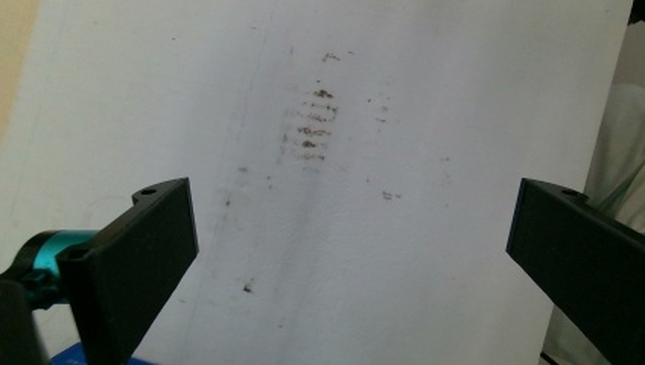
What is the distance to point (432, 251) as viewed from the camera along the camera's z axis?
283mm

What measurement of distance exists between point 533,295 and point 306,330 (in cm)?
19.7

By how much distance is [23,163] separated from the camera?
0.957 ft

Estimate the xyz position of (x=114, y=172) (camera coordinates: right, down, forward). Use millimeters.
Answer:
(-184, -9, 290)

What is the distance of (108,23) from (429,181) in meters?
0.316

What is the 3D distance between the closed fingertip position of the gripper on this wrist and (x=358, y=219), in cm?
17.4

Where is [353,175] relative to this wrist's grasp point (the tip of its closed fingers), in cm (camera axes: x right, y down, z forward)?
(1.7, -1.3, 17.2)

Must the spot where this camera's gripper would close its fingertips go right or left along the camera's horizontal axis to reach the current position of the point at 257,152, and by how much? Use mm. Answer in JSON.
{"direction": "left", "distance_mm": 66}

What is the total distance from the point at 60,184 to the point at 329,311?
26.2cm

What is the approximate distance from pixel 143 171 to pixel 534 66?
1.159ft

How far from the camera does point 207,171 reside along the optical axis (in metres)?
0.288

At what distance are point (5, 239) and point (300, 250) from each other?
0.861ft

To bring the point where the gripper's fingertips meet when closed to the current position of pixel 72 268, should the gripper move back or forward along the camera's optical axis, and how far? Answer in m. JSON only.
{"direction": "back", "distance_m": 0.057}

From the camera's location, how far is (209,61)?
0.949 feet

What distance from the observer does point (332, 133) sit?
28.6cm

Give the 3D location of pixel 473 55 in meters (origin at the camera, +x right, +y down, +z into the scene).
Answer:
(0.131, -0.110, 0.285)

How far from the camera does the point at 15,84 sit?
0.961 ft

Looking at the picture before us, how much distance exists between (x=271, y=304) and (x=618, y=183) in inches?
16.91

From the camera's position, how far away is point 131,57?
0.954 feet

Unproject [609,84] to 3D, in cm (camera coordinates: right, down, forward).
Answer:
(24.7, -8.5, 28.3)

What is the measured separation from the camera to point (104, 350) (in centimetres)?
6.1

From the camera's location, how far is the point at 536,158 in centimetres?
28.3
